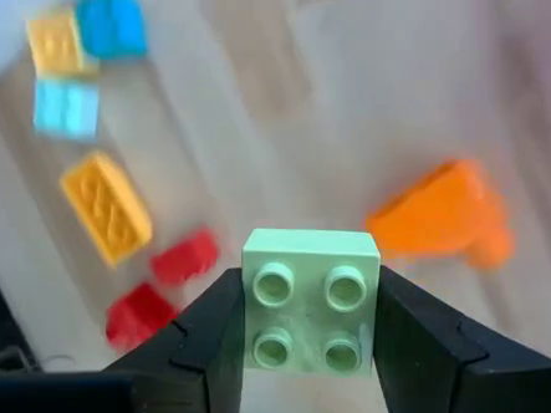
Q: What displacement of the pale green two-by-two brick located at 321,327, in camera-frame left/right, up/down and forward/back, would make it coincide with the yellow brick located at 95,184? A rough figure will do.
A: 125 mm left, then 49 mm up, then 160 mm forward
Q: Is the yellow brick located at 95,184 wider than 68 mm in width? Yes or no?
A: No
